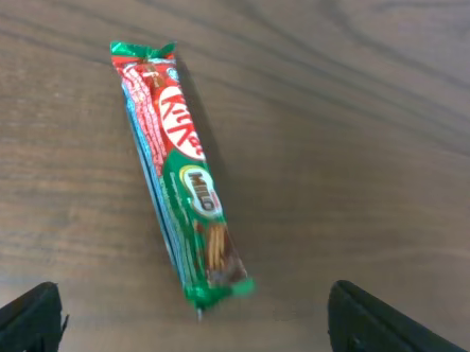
Quick one: lateral offset from the jaws to the slim red-and-green packet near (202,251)? Answer: right: 0.2 inches
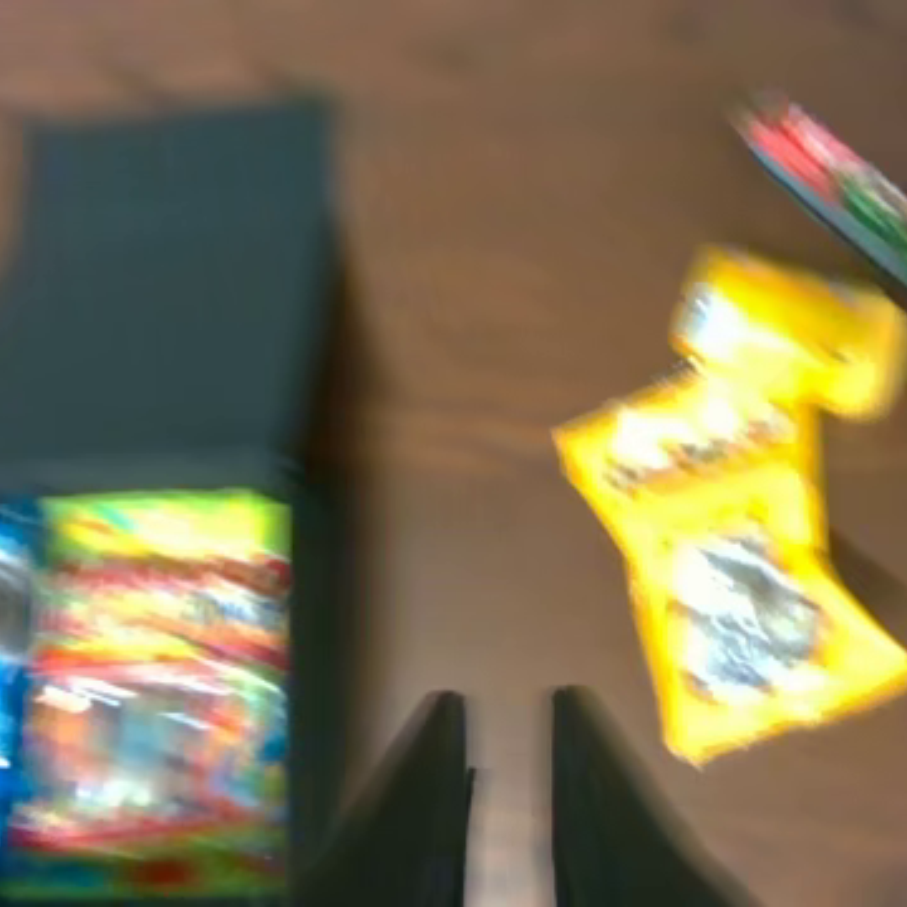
Quick one: lateral offset from the jaws to the yellow packet near (804,336)? Answer: right: 5.2 inches
